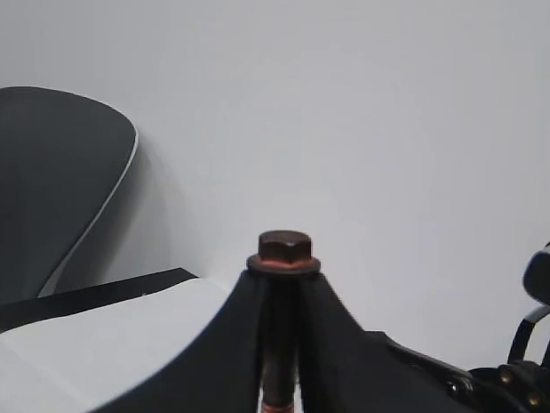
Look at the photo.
Q1. Distance from pixel (296, 125) to the copper bolt at (282, 254)?
A1. 611 millimetres.

Q2. How far away from the viewer does the copper bolt at (282, 254) sit?
A2. 112 millimetres.

Q3. how far is it pixel (328, 276) to pixel (41, 56)
A3. 850 millimetres.

Q4. Verify: pixel (41, 56) has smaller depth from the camera than pixel (296, 125). (Y/N)
A4. N.

Q5. What's the distance from my viewpoint to pixel (243, 183)?
A5. 770 millimetres.

Q6. Pixel (218, 392) or pixel (328, 276): which one is nearer the camera?
A6. Pixel (218, 392).

